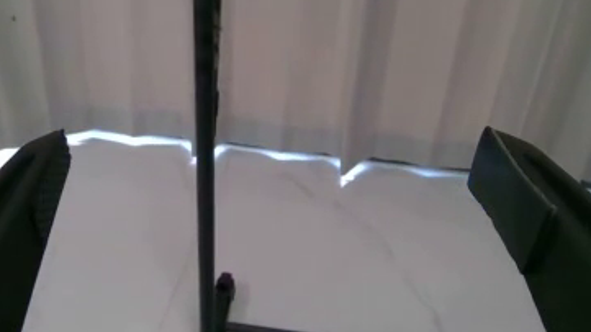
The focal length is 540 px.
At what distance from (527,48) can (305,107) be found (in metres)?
0.579

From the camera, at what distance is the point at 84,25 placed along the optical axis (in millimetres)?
1461

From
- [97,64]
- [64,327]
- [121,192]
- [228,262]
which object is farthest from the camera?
[97,64]

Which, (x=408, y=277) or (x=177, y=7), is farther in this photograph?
(x=177, y=7)

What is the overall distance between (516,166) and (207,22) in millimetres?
364

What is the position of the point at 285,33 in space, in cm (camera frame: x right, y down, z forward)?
(-3.0, -35.9, 144.9)

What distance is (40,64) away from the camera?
4.850ft

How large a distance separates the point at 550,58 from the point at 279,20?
0.678 m

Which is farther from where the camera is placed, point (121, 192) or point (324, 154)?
point (324, 154)

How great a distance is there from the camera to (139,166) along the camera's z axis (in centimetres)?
145.5

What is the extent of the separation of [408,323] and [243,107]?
788 millimetres

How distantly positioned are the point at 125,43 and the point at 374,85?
28.07 inches

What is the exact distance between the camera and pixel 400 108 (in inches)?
60.36

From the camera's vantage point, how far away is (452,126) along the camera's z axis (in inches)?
60.59

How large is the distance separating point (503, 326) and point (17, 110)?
4.544 feet

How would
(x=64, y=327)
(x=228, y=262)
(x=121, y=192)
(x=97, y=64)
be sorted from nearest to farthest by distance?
1. (x=64, y=327)
2. (x=228, y=262)
3. (x=121, y=192)
4. (x=97, y=64)

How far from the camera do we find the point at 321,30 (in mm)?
1431

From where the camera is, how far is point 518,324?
1.089 meters

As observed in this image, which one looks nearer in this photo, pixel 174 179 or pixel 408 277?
pixel 408 277

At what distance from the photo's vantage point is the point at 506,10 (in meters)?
1.368

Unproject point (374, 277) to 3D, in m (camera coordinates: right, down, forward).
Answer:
(0.162, 0.236, 1.162)

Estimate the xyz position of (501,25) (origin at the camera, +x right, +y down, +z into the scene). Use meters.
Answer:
(0.506, -0.350, 1.388)

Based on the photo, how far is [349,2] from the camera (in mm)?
1363
